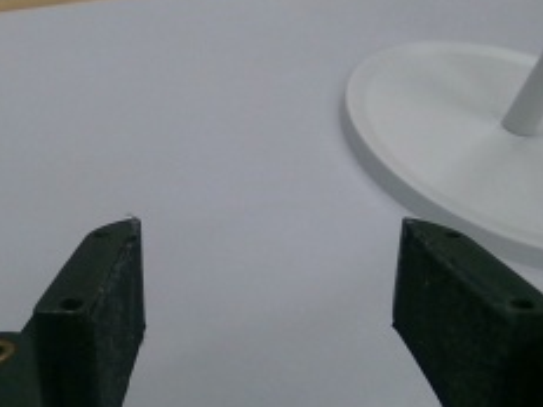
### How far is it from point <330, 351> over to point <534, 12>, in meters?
Approximately 0.426 m.

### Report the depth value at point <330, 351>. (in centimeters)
Maybe 19.7 cm.

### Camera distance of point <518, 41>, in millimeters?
Point <518, 41> sits about 440 mm away.

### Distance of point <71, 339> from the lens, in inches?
Close to 2.7 in.

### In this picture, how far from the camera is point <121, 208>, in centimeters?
Roughly 23.3 cm.

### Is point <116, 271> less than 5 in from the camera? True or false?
true

